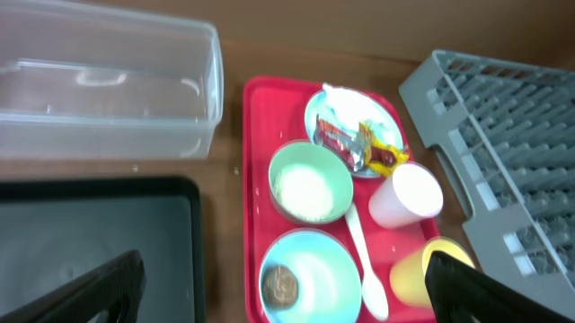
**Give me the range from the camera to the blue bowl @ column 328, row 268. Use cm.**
37.0 centimeters

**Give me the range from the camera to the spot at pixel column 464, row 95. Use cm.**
60.8 centimeters

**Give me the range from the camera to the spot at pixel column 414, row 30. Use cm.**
62.4 centimeters

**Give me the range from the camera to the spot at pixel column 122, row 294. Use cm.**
8.3 centimeters

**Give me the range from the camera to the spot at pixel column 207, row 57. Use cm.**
43.7 centimeters

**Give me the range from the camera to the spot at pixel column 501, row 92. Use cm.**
60.8 centimeters

